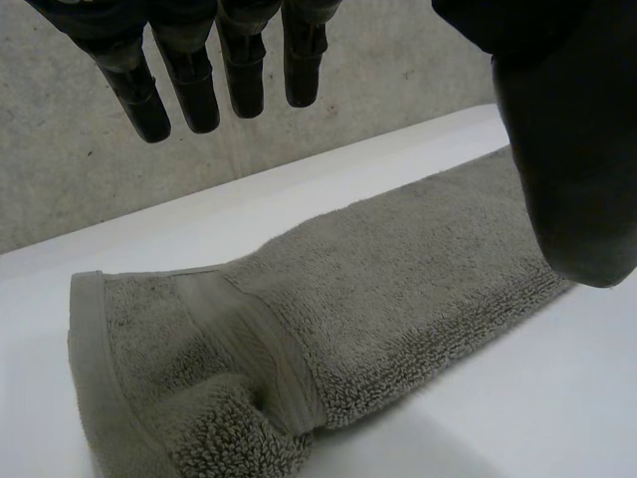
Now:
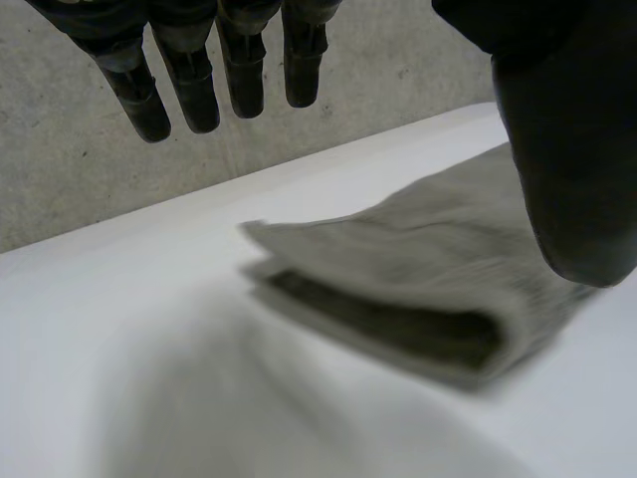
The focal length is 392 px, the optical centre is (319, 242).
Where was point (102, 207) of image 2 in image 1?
[106, 207]
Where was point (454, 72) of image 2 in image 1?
[460, 73]
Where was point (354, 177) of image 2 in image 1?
[360, 179]
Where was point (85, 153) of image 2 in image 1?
[90, 153]
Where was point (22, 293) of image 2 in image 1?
[28, 294]
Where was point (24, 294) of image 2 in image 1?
[30, 295]
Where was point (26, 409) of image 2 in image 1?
[35, 415]
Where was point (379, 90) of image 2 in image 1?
[385, 90]
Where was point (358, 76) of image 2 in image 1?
[364, 76]
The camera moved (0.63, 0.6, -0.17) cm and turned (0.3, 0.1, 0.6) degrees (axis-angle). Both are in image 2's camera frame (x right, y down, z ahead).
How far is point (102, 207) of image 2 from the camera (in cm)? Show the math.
Match in image 1: (106, 207)
Lens distortion: small
With the camera's turn undone = (106, 207) rotated by (-0.3, -0.1, -0.6) degrees = (105, 211)
Parallax in y = 211 - 207 = 4 px, too small to triangulate
Depth by eye ≈ 58.9 cm
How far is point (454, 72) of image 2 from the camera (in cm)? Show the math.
Match in image 1: (460, 73)
Lens distortion: small
With the camera's turn undone = (460, 73) rotated by (-0.3, -0.1, -0.6) degrees = (457, 74)
Parallax in x = 457 - 454 = 3 px, too small to triangulate
Depth by eye ≈ 91.1 cm
